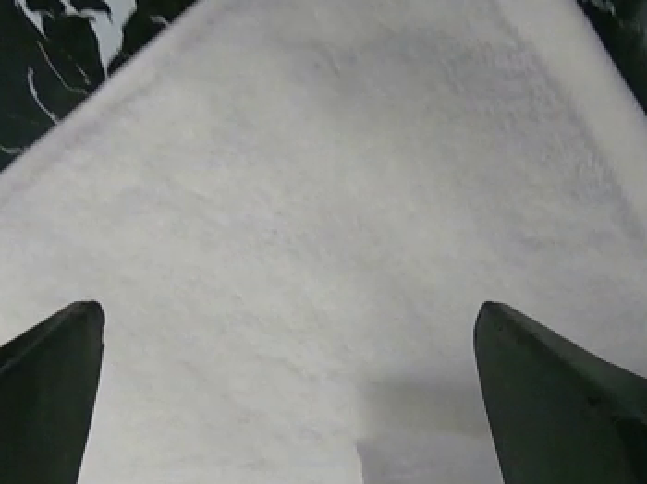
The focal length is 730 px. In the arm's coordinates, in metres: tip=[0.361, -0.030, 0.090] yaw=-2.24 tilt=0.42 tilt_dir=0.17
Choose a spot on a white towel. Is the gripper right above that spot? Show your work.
White towel: pixel (385, 135)
Spot straight below the gripper: (374, 144)
Gap right in the picture ≈ 0.003 m
Gap up in the picture ≈ 0.003 m
Picture right, in the arm's axes = (cos(yaw), sin(yaw)) = (cos(-2.24), sin(-2.24)) = (-0.620, -0.784)
Picture up, in the arm's axes = (-sin(yaw), cos(yaw)) = (0.784, -0.620)
Move = gap right * picture right + gap up * picture up = 0.003 * (-0.620, -0.784) + 0.003 * (0.784, -0.620) = (0.000, -0.004) m
Target = tip + move = (0.361, -0.030) + (0.000, -0.004) = (0.361, -0.034) m
Distance to move = sqrt(0.000^2 + (-0.004)^2) = 0.004 m
Lined up (within 0.02 m)? 0.004 < 0.02, so yes
